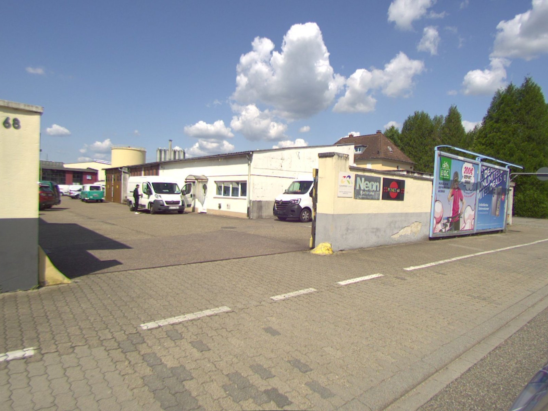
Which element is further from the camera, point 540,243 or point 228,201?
point 228,201

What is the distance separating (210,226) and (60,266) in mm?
7993

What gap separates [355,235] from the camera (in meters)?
8.74

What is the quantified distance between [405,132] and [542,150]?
1063 inches

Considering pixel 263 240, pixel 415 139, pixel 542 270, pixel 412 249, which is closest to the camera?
pixel 542 270

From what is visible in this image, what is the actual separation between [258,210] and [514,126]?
29932 millimetres

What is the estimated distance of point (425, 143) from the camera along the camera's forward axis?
55651 mm

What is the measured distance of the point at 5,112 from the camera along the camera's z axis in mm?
4234

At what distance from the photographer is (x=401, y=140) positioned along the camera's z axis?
191ft

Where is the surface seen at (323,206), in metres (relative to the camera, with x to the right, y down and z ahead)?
(1.23, 0.01, 8.42)

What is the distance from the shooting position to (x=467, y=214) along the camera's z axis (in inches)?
518

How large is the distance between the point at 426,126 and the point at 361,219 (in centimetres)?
5309

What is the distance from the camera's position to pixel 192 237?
1056cm

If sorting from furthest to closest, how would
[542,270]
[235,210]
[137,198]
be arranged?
[137,198] → [235,210] → [542,270]

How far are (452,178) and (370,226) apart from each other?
16.4ft

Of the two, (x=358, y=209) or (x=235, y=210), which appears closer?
(x=358, y=209)

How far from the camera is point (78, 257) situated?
6791 millimetres

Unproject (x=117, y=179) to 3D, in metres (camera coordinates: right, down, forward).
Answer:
(-16.53, -2.61, 36.16)

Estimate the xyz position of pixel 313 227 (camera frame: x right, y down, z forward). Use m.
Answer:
(0.99, 0.52, 8.52)

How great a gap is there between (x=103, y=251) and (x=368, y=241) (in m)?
6.50

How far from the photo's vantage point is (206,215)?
20997 millimetres

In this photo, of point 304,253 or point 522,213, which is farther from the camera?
point 522,213

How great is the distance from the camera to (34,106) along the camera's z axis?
4349 millimetres
